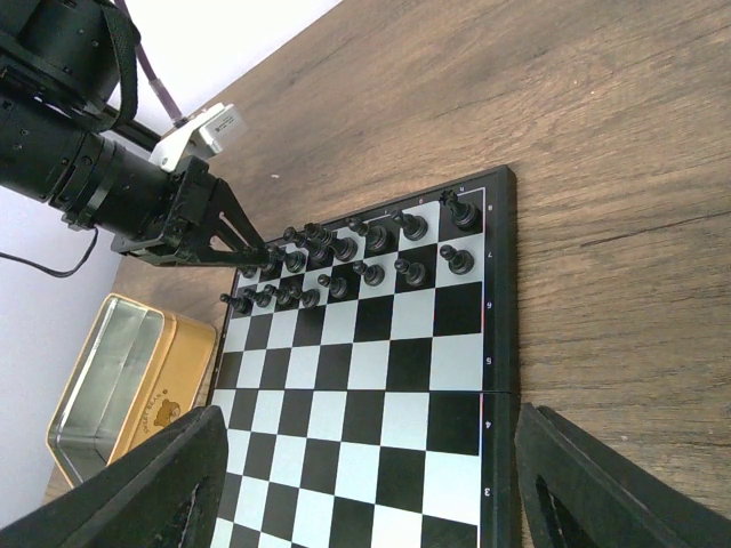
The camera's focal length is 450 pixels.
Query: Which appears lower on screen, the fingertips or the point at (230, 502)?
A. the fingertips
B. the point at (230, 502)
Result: B
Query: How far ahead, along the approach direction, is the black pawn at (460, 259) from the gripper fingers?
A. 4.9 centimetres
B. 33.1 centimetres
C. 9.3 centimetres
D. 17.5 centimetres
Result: D
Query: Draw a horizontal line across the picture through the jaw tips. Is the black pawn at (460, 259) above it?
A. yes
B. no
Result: A
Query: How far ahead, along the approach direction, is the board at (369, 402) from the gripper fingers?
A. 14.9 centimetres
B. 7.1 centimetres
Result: A
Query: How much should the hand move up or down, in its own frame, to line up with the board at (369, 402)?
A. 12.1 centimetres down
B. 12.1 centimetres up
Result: A
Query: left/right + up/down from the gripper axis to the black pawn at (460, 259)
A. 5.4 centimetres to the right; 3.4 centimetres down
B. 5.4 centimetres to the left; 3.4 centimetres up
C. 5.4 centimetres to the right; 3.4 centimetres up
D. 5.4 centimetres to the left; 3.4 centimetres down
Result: A
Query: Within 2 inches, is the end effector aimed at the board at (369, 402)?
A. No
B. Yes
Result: A
